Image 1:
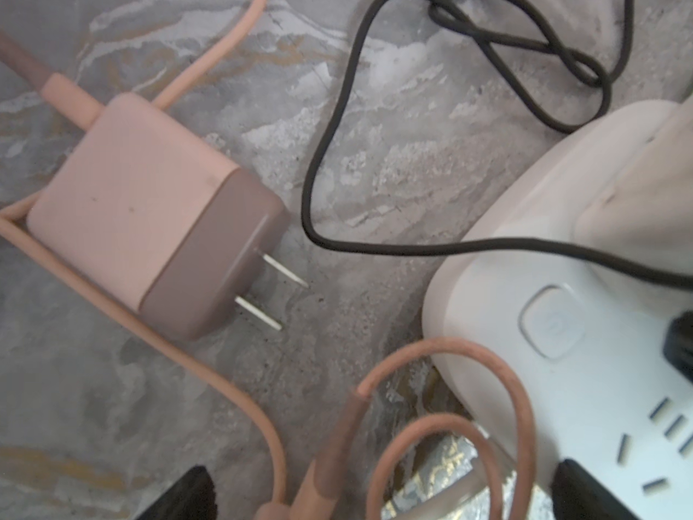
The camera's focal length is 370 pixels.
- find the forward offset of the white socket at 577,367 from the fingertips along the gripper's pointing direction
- The forward distance from the fingertips along the tool axis to the white socket at 577,367 is 0.5 inches.
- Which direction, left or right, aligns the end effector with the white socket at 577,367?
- The lateral correction needed for the white socket at 577,367 is to the right.
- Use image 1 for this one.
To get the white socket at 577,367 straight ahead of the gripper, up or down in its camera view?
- To face the white socket at 577,367 head-on, the arm should shift in its camera frame up.
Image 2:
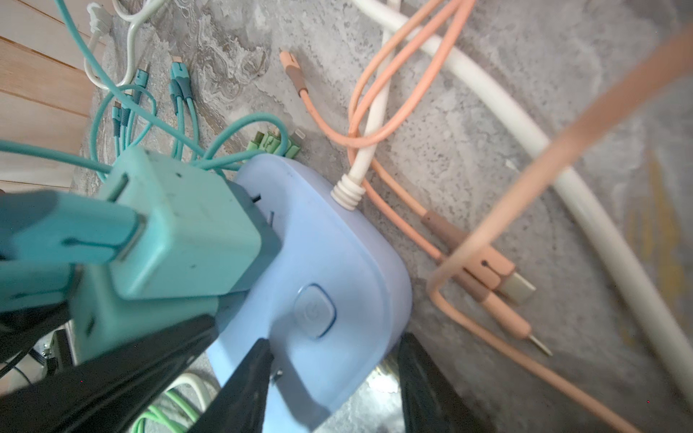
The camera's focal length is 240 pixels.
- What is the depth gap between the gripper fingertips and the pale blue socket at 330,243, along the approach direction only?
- Counting only the direction the gripper points, the pale blue socket at 330,243 is ahead of the jaw tips by 0.4 inches.
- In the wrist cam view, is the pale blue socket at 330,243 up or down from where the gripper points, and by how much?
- In the eye-in-hand camera, the up/down gap between the gripper's aim and the pale blue socket at 330,243 is 1.5 inches up.
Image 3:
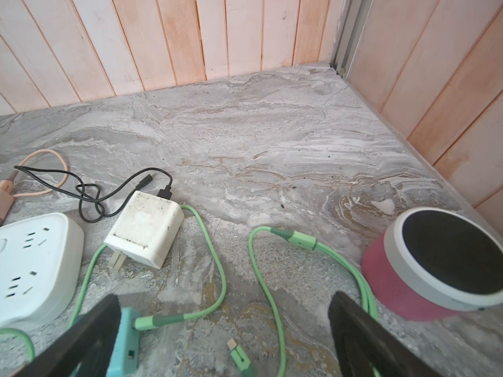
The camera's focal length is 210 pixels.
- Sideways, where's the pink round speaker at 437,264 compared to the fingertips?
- The off-center distance of the pink round speaker at 437,264 from the gripper centerline is 5.4 inches right.
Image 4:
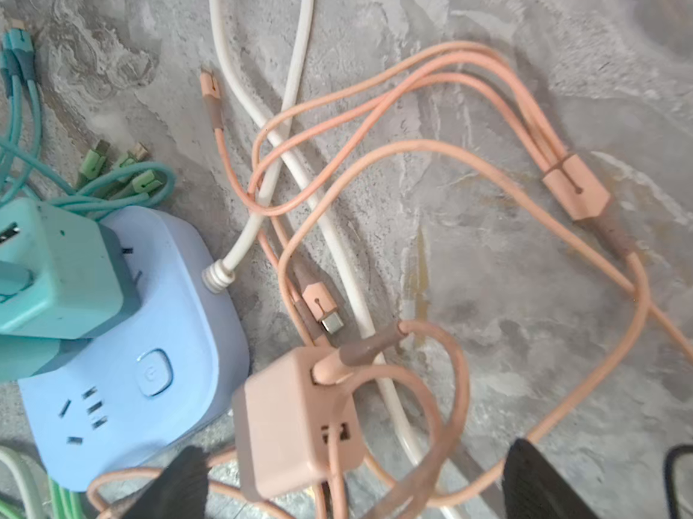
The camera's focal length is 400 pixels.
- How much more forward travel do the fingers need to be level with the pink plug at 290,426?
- In the pointing direction, the distance still to close between the jaws and the pink plug at 290,426 is 1.1 inches.
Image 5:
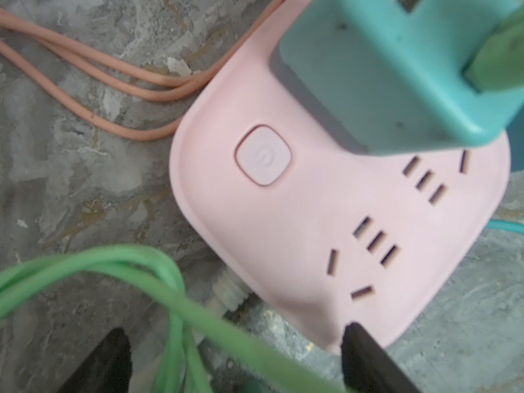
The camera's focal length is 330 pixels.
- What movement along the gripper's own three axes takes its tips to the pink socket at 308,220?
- From the current fingertip position, the pink socket at 308,220 is reached by moving 0.9 inches right, 1.0 inches up and 0.8 inches forward.
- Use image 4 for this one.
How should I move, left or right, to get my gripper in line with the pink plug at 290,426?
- With the gripper as reference, the pink plug at 290,426 sits to the left.
